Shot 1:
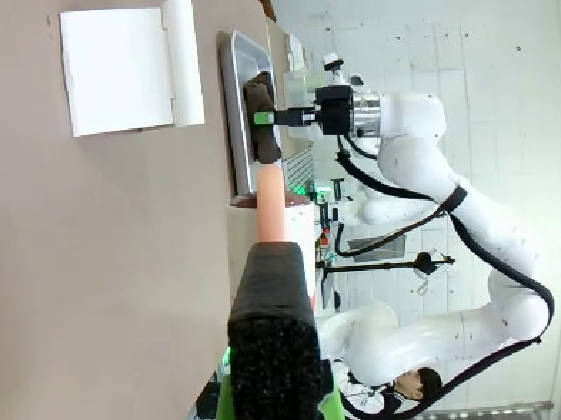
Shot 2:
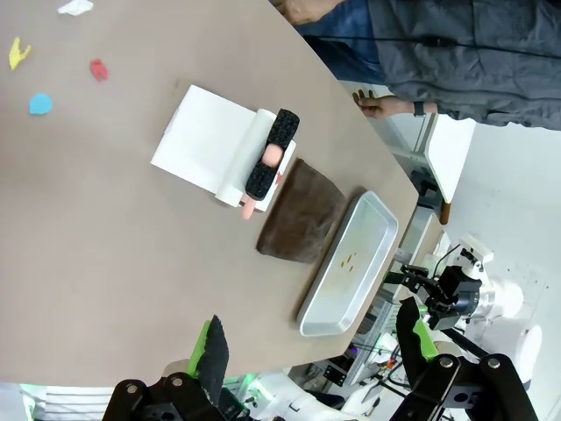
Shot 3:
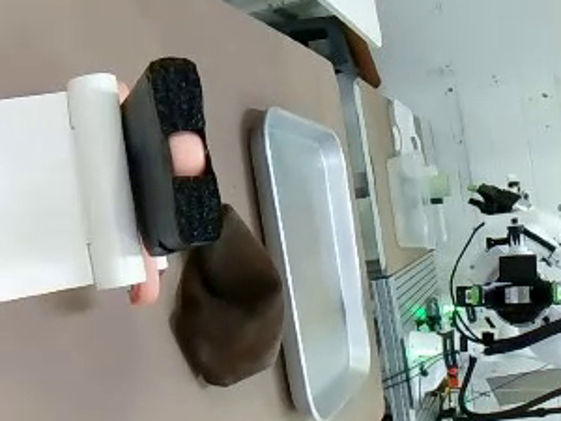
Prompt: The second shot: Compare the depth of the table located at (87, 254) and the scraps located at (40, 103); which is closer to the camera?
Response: scraps

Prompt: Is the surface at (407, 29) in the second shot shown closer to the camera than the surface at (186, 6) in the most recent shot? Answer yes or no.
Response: yes

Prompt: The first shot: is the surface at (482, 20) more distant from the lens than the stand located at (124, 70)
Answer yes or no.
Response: yes

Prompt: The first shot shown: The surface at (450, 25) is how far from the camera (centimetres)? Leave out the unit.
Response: 338

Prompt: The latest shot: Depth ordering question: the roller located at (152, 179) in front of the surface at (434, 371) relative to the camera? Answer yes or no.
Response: yes

